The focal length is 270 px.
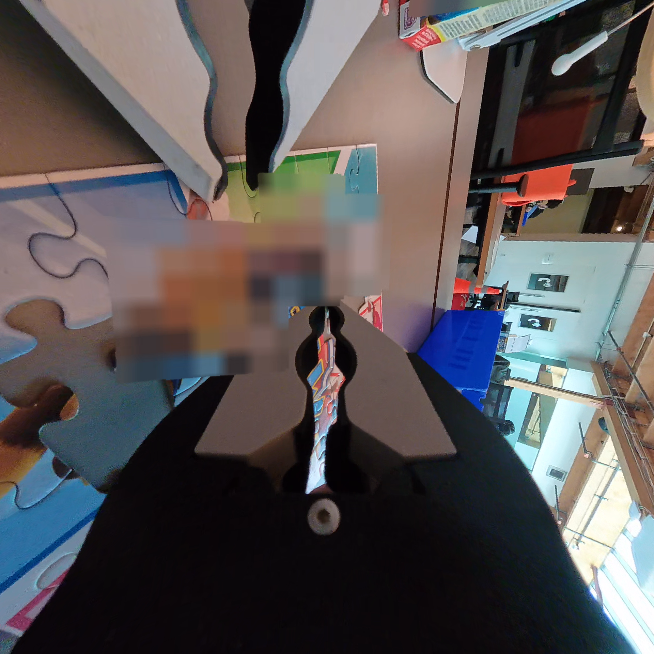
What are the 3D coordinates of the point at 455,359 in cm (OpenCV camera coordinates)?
(18.4, 4.7, 39.3)

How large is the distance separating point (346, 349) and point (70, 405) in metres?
0.088

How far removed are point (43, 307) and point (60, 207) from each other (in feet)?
0.089

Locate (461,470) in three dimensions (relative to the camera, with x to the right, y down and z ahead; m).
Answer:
(0.030, 0.032, 0.061)

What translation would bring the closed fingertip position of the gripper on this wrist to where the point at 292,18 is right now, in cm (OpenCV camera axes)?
(-0.8, -5.1, -9.4)

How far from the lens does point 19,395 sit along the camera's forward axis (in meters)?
0.074

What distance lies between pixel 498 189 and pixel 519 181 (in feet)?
0.289

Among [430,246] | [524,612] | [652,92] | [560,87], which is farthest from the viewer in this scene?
[560,87]

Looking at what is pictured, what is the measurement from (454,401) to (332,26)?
96 mm

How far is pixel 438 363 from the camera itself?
388 millimetres

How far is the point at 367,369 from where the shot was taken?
0.288 ft

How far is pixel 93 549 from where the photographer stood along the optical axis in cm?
4.8

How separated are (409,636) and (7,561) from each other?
11.2cm

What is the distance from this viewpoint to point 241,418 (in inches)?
2.82

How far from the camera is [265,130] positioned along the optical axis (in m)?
0.083

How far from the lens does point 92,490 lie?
9.2cm

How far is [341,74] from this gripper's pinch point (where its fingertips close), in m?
0.130

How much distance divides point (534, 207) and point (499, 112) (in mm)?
4423

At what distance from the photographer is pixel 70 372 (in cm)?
8.2

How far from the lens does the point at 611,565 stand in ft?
15.149

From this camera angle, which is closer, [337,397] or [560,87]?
[337,397]

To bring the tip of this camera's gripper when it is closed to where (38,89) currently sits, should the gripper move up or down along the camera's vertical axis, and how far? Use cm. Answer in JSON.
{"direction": "up", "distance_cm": 4.2}

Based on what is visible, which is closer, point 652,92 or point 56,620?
point 56,620

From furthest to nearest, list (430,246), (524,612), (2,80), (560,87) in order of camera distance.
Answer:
1. (560,87)
2. (430,246)
3. (2,80)
4. (524,612)

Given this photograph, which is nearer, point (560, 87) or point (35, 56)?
point (35, 56)

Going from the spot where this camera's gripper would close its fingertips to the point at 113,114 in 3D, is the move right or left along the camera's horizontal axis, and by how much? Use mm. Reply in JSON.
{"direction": "left", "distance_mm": 62}

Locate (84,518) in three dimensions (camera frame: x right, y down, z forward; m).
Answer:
(-0.081, 0.064, 0.092)
